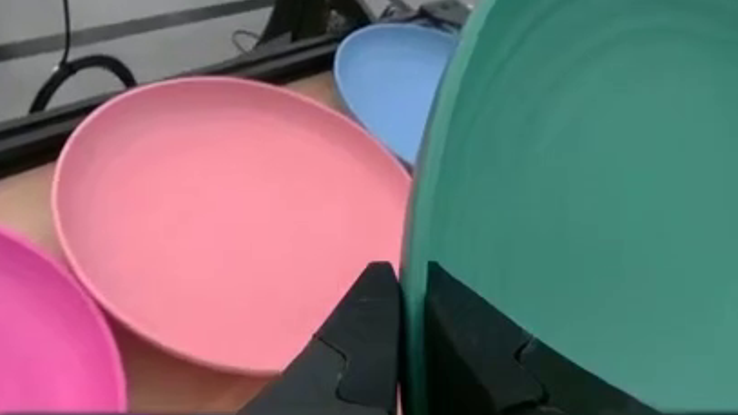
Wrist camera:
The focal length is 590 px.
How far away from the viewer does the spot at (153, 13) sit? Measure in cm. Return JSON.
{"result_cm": 201.3}

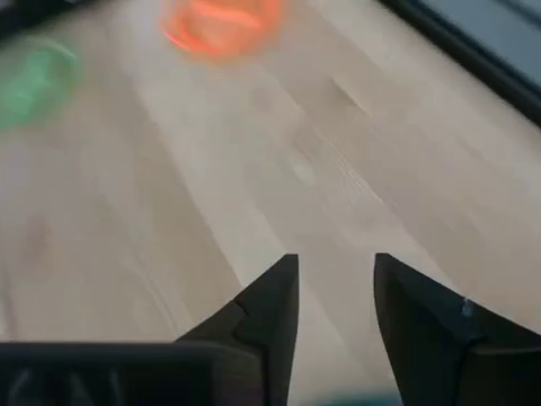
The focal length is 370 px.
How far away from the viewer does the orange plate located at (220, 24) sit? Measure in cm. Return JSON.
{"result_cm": 46.5}

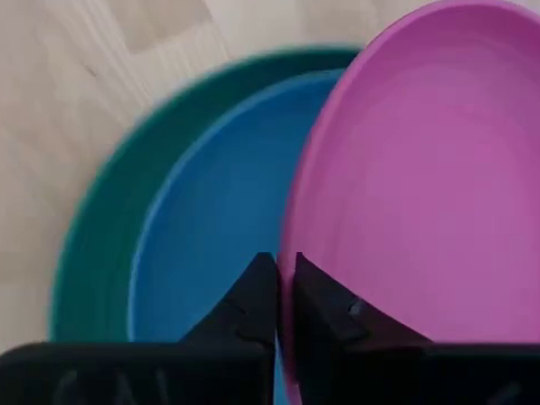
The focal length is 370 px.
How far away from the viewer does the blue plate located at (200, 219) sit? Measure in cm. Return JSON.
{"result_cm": 19.4}

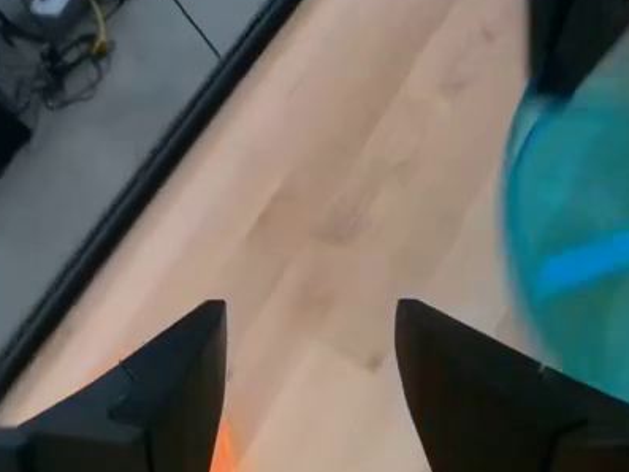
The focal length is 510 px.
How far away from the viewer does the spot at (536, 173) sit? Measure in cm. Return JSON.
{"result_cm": 19.7}

